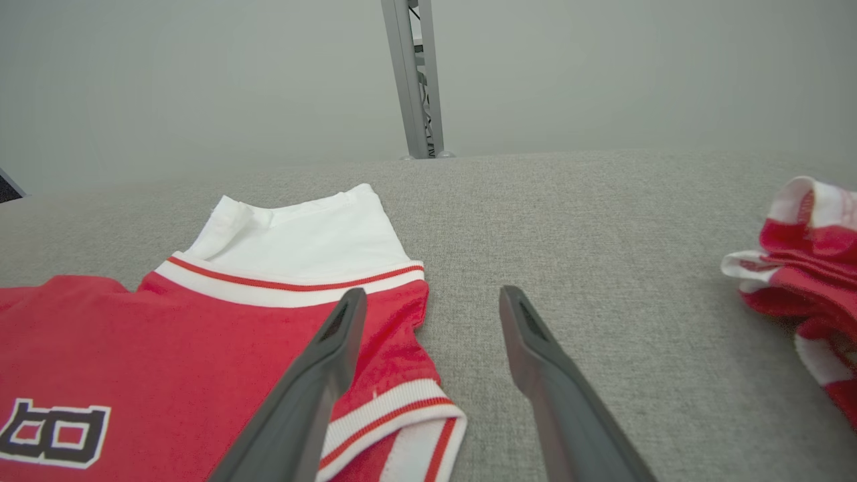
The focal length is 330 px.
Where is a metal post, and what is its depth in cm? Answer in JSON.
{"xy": [414, 80], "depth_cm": 53.1}
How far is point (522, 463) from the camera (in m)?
0.113
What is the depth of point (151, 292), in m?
0.188
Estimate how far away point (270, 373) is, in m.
0.144
